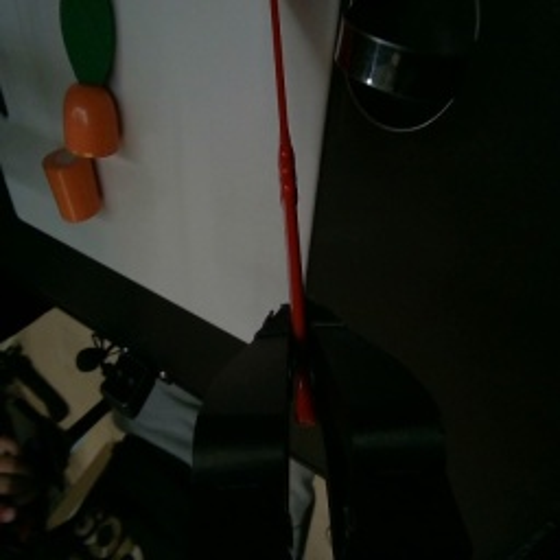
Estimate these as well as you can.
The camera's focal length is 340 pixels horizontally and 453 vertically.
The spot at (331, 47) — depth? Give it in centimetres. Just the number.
17.6
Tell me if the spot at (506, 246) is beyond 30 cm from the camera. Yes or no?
No
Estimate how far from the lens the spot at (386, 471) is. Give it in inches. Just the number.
2.8
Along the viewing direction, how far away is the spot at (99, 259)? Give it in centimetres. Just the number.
35.3
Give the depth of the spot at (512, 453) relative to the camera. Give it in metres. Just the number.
0.222
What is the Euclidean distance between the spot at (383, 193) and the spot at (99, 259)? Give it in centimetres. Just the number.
29.3
